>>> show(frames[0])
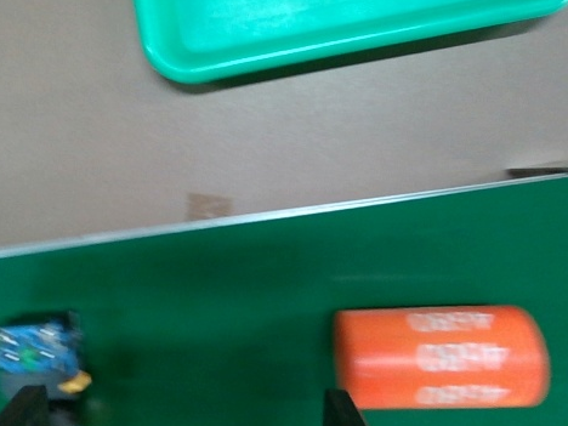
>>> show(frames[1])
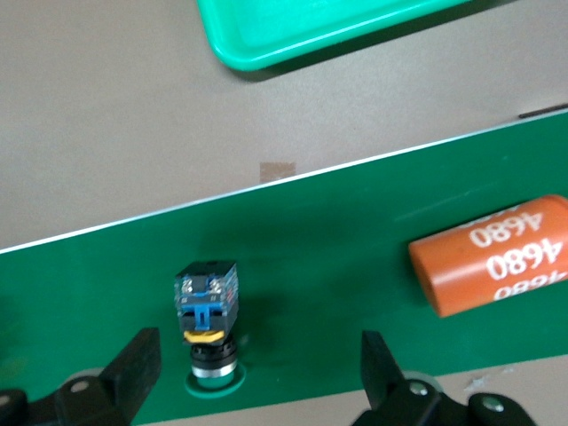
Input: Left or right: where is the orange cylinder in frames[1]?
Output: right
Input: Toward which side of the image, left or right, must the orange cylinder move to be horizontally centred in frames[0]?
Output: left
